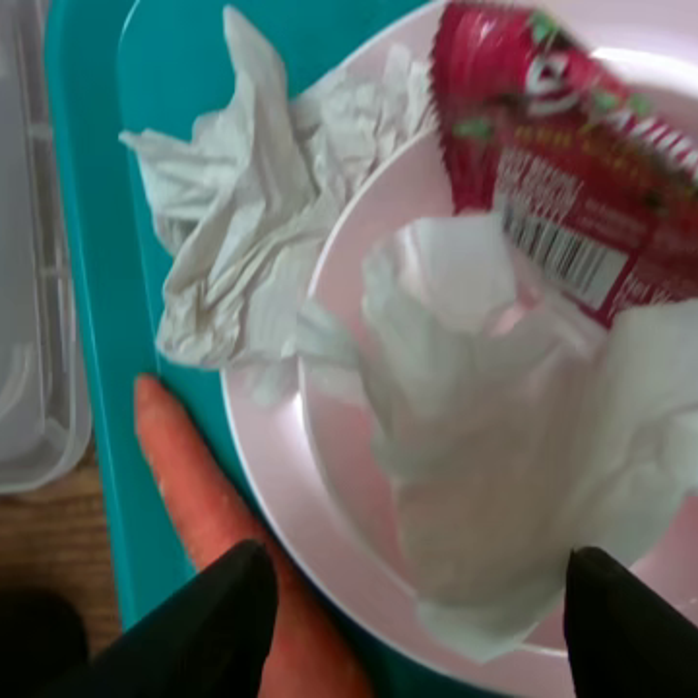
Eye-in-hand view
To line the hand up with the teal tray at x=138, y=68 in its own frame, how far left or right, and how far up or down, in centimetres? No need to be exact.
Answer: Aligning the claw with the teal tray at x=138, y=68 in the end effector's frame takes 9 cm to the left and 7 cm up.
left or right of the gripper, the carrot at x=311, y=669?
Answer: Left, no doubt.
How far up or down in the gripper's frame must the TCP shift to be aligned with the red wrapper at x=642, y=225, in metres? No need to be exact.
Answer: The up/down offset of the red wrapper at x=642, y=225 from the tool axis, in the gripper's own frame, is 0.04 m up.
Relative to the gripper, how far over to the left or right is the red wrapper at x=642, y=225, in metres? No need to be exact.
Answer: For the red wrapper at x=642, y=225: 0.04 m to the right.
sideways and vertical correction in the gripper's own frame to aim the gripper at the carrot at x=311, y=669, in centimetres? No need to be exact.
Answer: To line the gripper up with the carrot at x=311, y=669 in its own frame, it should move 3 cm to the left and 8 cm down.
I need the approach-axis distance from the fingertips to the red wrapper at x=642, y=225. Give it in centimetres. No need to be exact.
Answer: I'd say 5 cm.
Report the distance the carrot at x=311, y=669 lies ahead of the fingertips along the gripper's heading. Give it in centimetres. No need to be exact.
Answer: 4 cm from the fingertips.
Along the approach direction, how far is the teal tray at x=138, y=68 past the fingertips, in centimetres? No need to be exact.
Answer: Roughly 15 cm.
